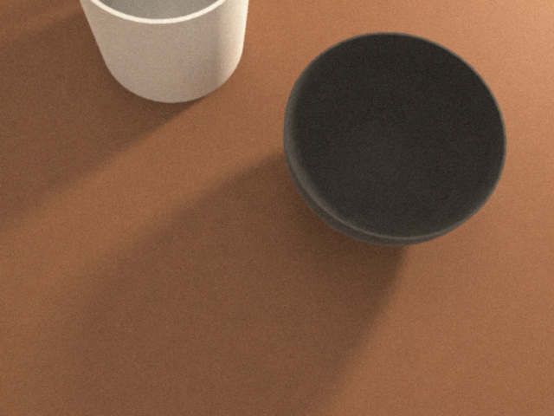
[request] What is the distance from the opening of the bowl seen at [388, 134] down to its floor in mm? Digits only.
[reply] 57
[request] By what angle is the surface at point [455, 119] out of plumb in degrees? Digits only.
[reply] 32
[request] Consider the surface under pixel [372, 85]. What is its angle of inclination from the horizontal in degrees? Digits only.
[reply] 53
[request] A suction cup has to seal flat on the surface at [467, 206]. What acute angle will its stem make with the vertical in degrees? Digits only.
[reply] 72
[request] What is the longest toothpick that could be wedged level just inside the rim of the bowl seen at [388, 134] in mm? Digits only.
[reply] 121
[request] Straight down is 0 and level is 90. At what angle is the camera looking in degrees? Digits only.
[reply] 18
